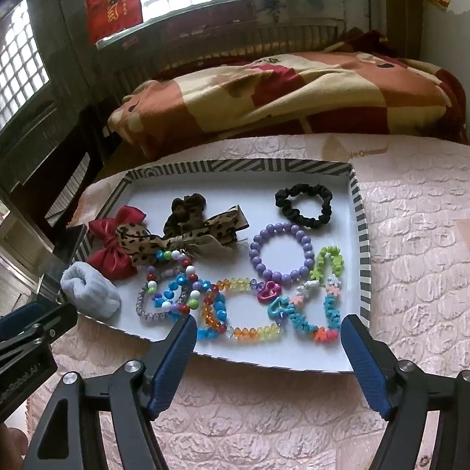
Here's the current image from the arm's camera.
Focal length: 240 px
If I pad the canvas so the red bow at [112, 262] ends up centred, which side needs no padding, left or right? right
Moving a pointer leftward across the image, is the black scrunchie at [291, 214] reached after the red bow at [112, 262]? no
